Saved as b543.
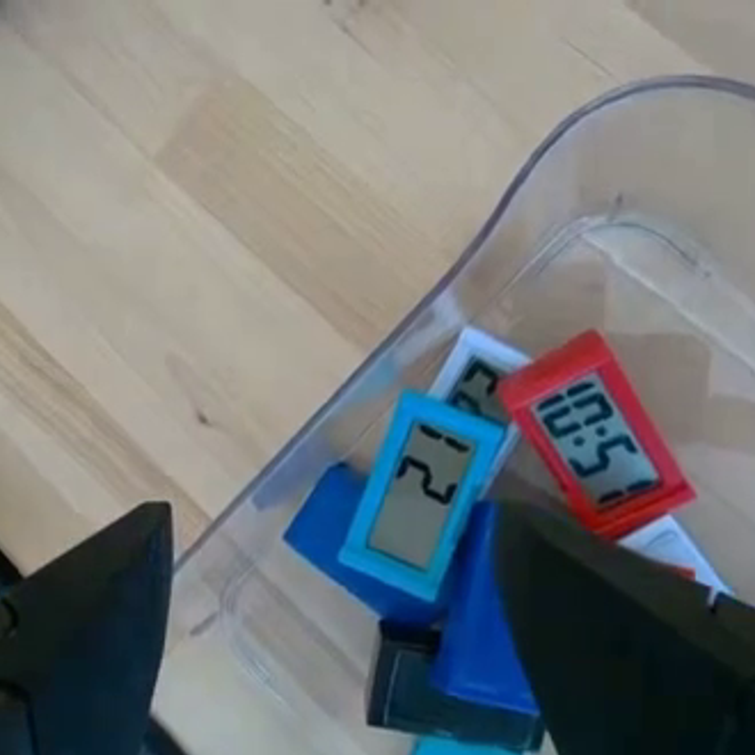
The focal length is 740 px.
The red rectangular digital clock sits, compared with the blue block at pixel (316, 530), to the right in the photo.
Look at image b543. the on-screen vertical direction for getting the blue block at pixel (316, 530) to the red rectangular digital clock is up
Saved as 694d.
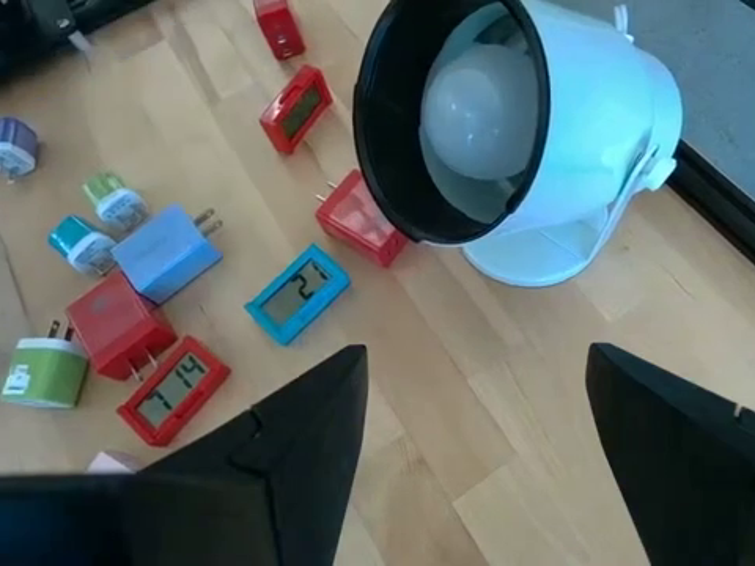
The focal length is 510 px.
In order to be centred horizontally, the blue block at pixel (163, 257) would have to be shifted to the right.
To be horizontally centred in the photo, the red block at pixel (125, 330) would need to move right.
